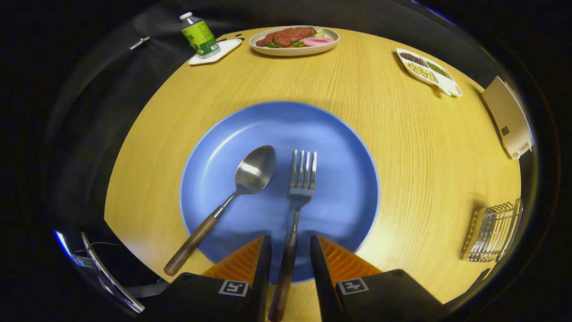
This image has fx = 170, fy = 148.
- the blue plate at column 341, row 150 distance from lens (mm): 168
- lens-to-spoon at column 246, row 184 distance (mm): 168
- the spoon at column 246, row 184 to the spot at column 383, row 160 dist (mm): 156
- depth separation the spot at column 256, row 298 to the spot at column 383, row 160 (mm): 119
- sensor-to-fork at column 298, row 197 distance (mm): 155
- distance camera to the spot at column 244, row 239 (mm): 153
